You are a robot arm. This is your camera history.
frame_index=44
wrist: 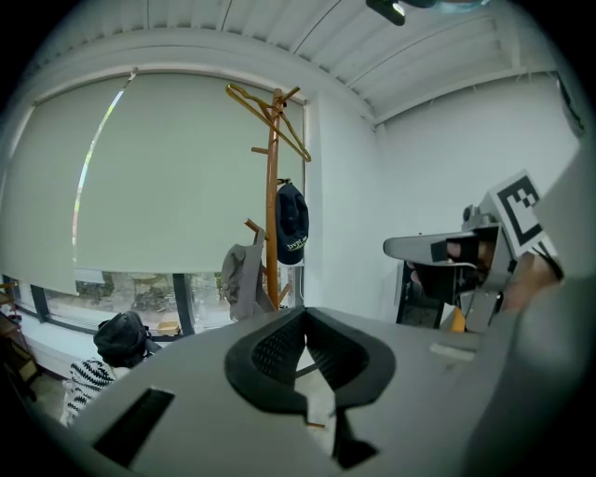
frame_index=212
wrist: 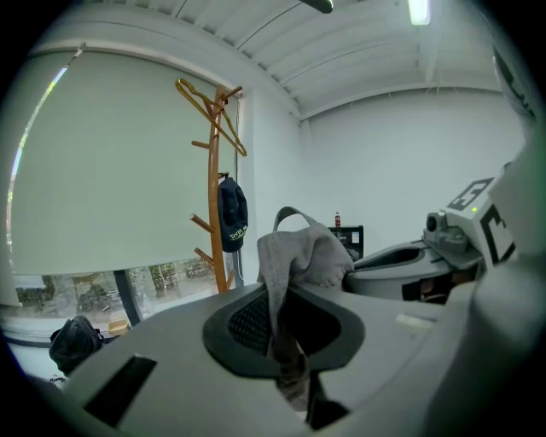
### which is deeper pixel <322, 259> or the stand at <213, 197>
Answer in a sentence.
I'd go with the stand at <213, 197>.

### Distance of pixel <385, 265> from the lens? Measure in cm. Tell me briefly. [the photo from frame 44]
Estimated at 149.7 centimetres.

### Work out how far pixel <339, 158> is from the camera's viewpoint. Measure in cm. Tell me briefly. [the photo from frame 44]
Somewhere near 112.4 centimetres.

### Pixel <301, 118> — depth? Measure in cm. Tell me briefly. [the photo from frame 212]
Estimated at 177.6 centimetres.

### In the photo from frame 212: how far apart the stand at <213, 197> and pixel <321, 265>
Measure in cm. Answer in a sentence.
It's about 35.7 centimetres.

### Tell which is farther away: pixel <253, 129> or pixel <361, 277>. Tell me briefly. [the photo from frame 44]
Probably pixel <361, 277>.

